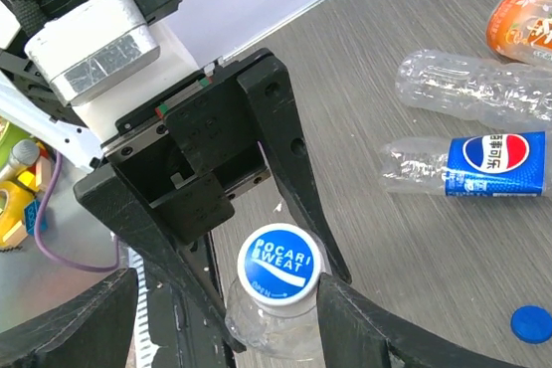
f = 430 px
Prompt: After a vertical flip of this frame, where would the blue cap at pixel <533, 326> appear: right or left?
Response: Right

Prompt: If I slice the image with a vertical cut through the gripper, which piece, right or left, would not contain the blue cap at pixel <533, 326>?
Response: Left

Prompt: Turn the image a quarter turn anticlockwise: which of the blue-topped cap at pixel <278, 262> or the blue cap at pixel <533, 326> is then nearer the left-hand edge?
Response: The blue-topped cap

